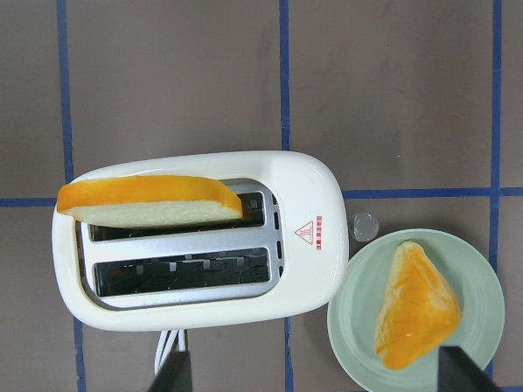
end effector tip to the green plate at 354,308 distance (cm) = 32
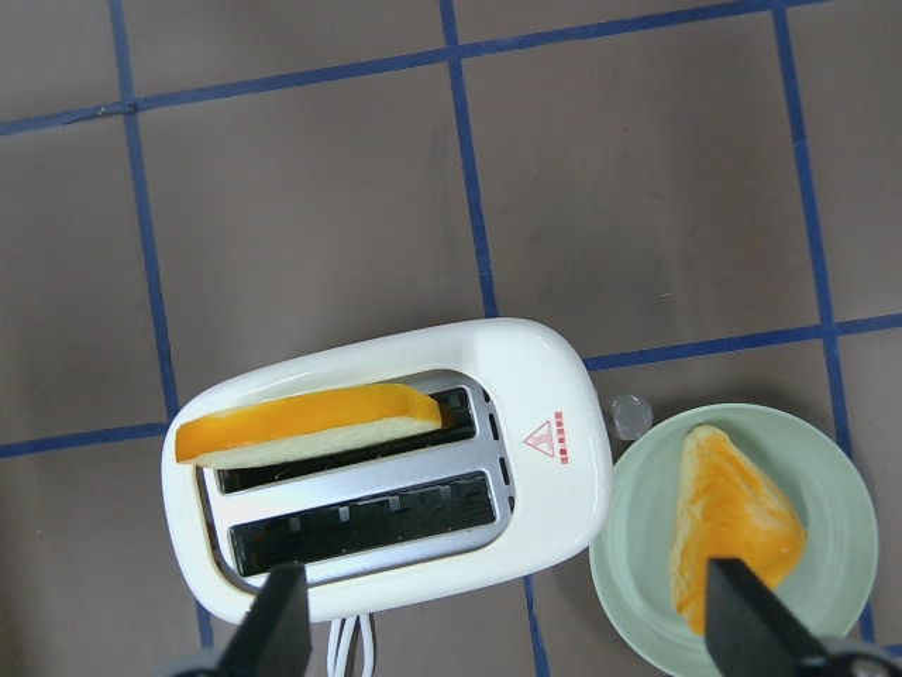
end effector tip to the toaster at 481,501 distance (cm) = 19
